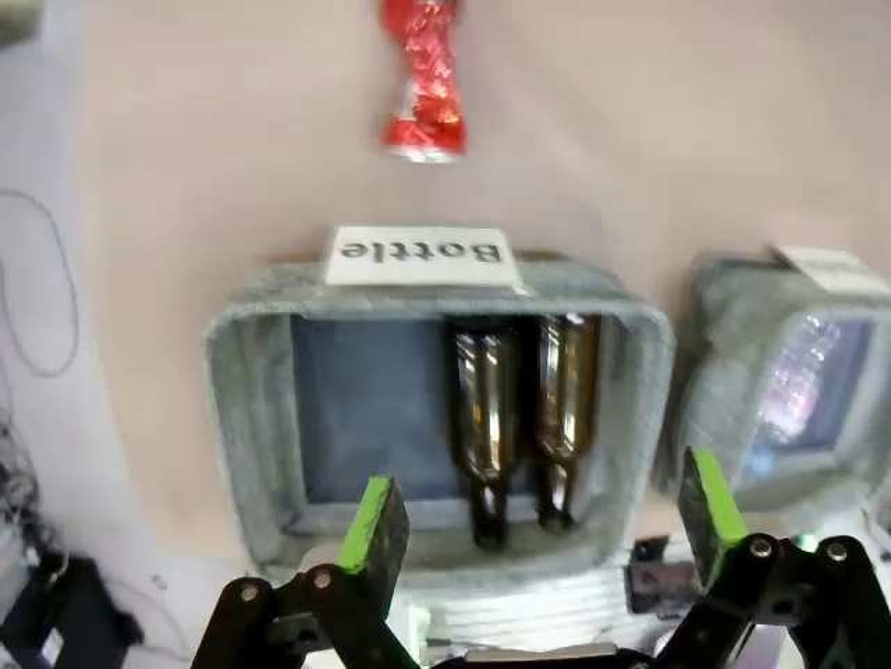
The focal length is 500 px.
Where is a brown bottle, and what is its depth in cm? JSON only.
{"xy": [481, 342], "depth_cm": 31.1}
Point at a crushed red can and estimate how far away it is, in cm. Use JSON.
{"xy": [425, 131], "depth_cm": 26.8}
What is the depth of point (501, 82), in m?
0.306
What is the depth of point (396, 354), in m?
0.355
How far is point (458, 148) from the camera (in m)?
0.274
